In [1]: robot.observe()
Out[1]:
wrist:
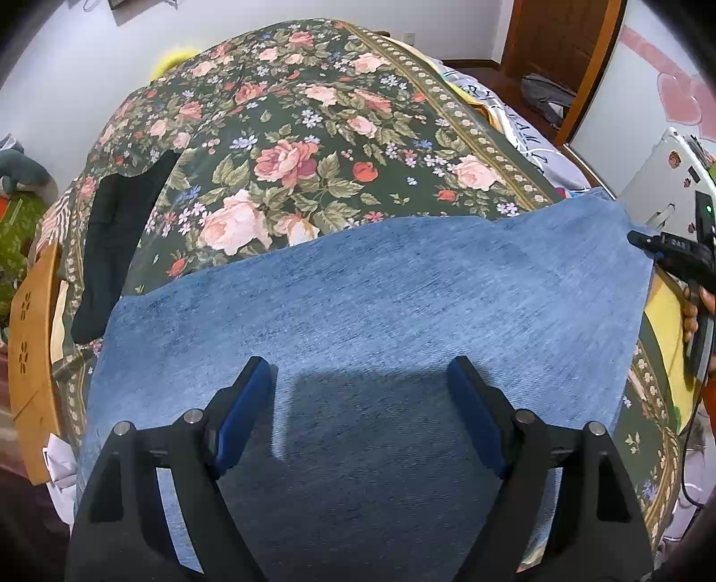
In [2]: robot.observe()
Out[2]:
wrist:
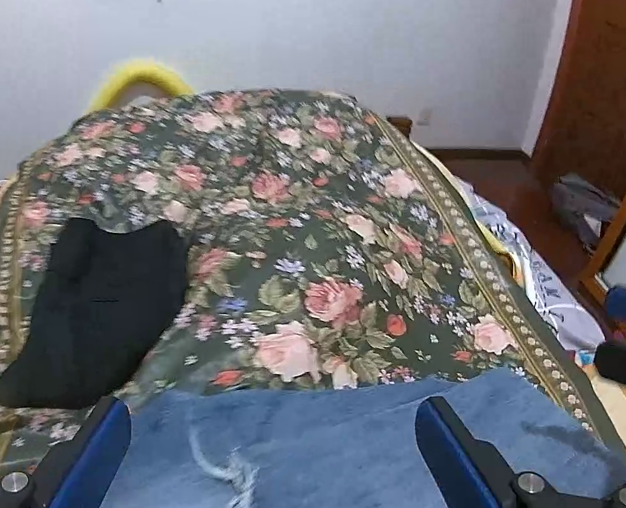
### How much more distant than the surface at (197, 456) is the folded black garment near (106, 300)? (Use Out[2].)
20.1 cm

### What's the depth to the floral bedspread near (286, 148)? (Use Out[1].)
22.4 cm

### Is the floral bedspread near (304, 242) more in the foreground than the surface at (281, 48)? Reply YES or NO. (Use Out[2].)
YES

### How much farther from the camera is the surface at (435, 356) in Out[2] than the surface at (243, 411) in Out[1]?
30.9 cm

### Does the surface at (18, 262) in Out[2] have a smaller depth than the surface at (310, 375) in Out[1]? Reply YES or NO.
NO

